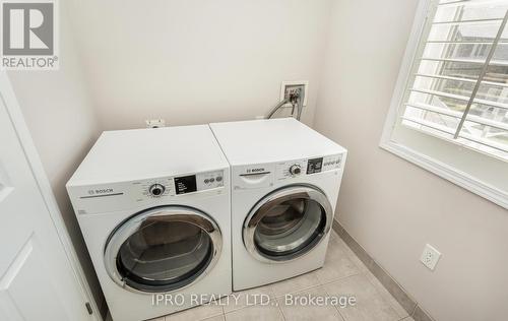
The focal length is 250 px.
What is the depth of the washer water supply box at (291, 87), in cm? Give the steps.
Endpoints: (280, 93), (308, 93)
True span: about 19.8 cm
Apparent span = 308 - 280 = 28 px
Distance = focal length * true span / apparent span = 250 * 19.8 / 28 = 176.8 cm
